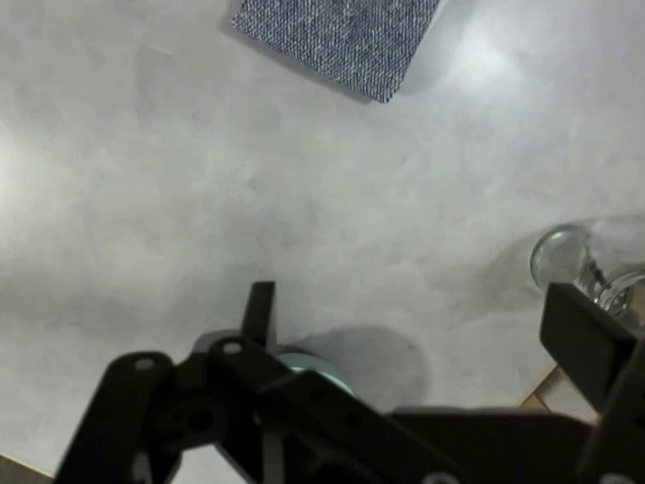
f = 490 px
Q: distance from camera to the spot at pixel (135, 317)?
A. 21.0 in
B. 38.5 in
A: A
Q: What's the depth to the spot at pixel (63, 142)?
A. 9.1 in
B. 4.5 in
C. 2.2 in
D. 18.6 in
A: D
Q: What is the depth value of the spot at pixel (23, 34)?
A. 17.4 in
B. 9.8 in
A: A
